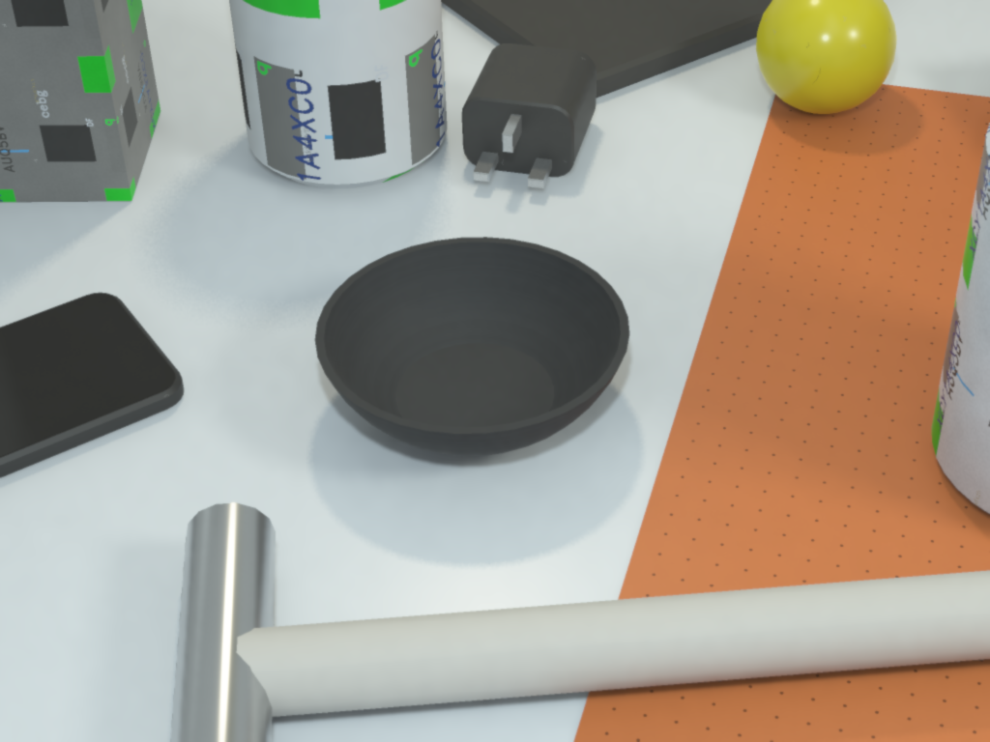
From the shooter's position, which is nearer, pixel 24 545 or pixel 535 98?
pixel 24 545

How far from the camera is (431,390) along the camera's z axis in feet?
1.915

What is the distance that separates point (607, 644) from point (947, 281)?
0.768 feet

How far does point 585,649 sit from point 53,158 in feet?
1.055

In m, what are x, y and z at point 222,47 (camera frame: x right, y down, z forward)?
(-0.123, -0.146, 0.775)

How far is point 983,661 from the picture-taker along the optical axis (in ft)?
1.615

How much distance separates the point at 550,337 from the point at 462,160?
13.2 centimetres

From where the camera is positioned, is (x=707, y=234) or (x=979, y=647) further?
(x=707, y=234)

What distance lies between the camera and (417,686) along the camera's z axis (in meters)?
0.469

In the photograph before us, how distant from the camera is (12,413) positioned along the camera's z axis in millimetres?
574

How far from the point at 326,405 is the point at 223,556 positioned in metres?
0.102

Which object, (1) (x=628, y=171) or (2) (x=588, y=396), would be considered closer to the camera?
(2) (x=588, y=396)

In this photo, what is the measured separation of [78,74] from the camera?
64.5 cm

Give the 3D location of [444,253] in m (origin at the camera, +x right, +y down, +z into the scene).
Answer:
(-0.018, -0.041, 0.602)

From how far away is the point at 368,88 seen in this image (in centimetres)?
65.2

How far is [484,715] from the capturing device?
48.2 centimetres

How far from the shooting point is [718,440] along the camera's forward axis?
0.566 meters

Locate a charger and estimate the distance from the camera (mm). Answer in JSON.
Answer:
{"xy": [529, 112], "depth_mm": 671}
